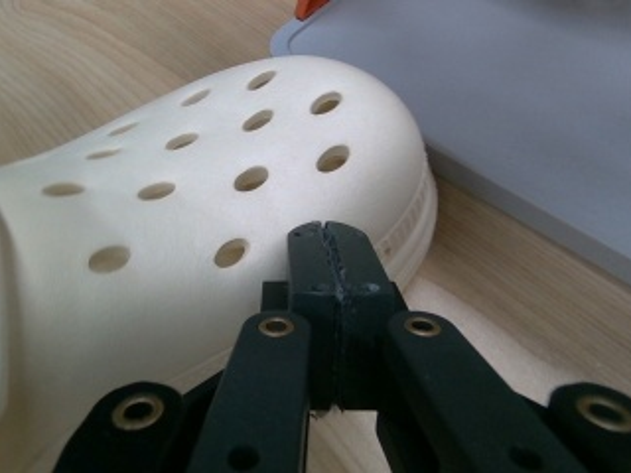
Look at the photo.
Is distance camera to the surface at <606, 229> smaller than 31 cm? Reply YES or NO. YES
